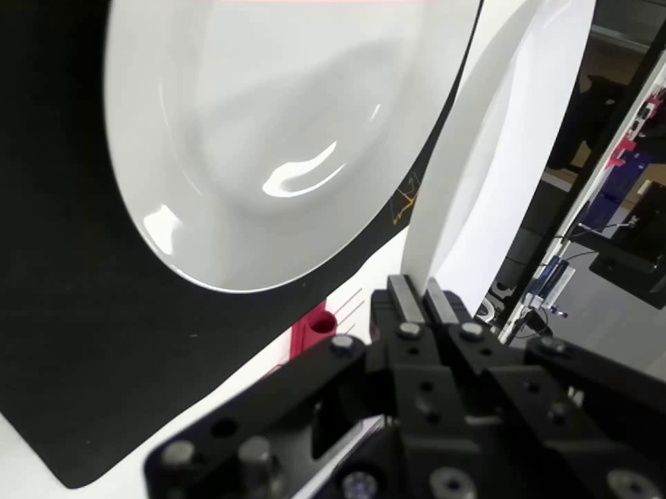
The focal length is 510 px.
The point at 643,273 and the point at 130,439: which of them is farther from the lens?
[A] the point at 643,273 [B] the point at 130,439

A

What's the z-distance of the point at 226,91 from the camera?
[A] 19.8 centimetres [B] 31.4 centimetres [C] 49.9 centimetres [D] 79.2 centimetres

A

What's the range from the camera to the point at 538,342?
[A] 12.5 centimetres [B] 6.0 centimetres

A

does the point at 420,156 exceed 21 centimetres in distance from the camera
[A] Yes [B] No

A

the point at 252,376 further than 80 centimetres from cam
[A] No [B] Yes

A

